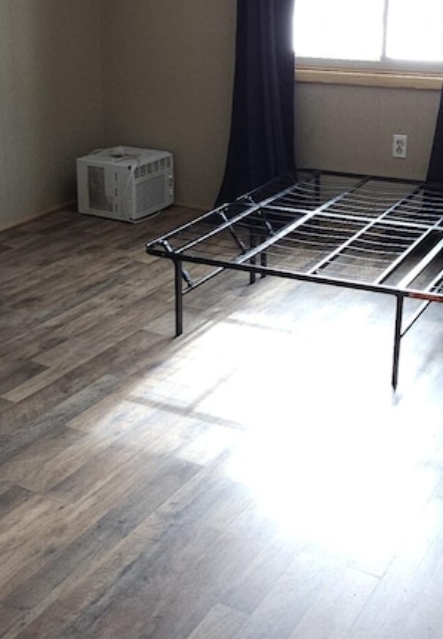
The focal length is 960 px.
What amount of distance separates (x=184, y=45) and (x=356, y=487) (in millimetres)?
3502

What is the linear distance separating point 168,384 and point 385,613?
139cm

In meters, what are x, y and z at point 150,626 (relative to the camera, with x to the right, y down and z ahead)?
(-0.16, 0.70, 2.19)

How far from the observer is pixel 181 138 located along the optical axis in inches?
225

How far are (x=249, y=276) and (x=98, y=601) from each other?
2505 mm

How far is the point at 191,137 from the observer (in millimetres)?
5668

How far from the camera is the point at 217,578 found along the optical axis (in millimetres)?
2364

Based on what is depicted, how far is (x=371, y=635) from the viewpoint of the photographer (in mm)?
2175

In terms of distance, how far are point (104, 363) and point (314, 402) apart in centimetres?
82

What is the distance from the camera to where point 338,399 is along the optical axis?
3.35 meters

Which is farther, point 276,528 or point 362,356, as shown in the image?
point 362,356

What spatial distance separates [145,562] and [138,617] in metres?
0.22

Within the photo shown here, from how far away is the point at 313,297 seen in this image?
439cm

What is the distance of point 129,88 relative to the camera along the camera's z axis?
229 inches

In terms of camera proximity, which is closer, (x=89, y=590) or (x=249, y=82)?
(x=89, y=590)

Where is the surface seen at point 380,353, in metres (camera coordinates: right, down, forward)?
(0.61, 0.13, 3.76)

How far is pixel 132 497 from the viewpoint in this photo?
272 cm

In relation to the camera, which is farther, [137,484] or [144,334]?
[144,334]

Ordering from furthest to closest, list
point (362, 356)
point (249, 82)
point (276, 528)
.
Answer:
point (249, 82) → point (362, 356) → point (276, 528)

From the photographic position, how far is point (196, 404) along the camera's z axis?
3292 millimetres

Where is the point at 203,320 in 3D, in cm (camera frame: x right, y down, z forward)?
(-8, 1, 405)

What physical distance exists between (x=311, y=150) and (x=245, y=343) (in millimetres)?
1866

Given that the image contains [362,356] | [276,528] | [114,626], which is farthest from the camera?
[362,356]
